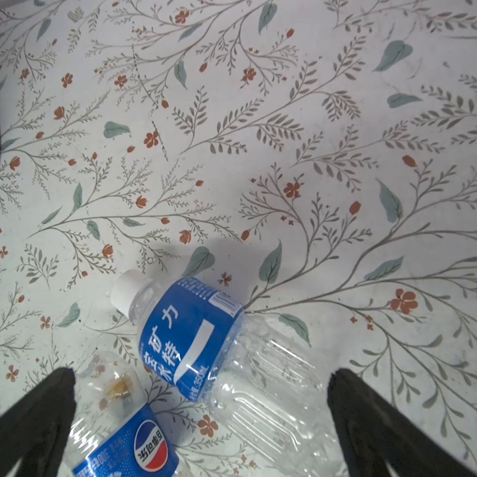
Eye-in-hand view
Based on the hand-eye camera, up or down to aim at the Pepsi bottle at 130,446? Answer: down
What forward distance along the approach axis separates the fingertips from the white-cap bottle at 187,330? Answer: 5.4 cm
Does the ray from the fingers go within 2 cm of the white-cap bottle at 187,330? (yes/no) Answer: no
Is the Pepsi bottle at 130,446 on the left or right of the gripper as seen in the photo? Answer: left
Along the direction of approach, how far does the Pepsi bottle at 130,446 lie ahead of the tips? Answer: 3.0 cm
